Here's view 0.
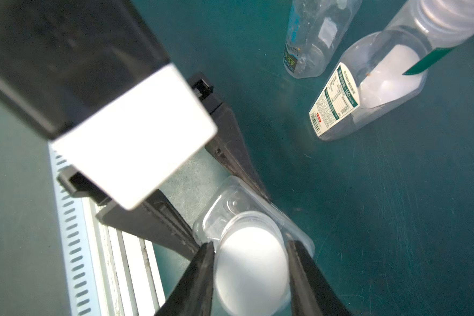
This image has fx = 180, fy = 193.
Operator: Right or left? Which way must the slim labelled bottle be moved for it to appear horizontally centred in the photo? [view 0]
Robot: left
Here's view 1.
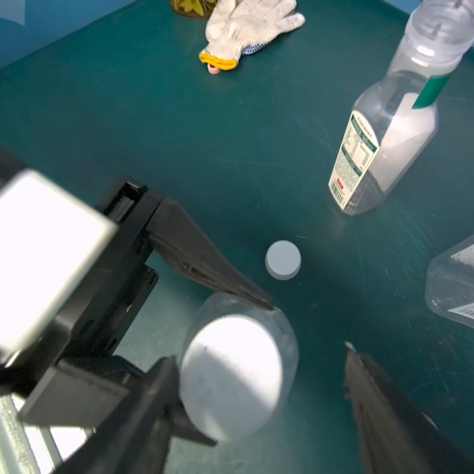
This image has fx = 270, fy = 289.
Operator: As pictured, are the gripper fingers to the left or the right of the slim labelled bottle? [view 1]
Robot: left
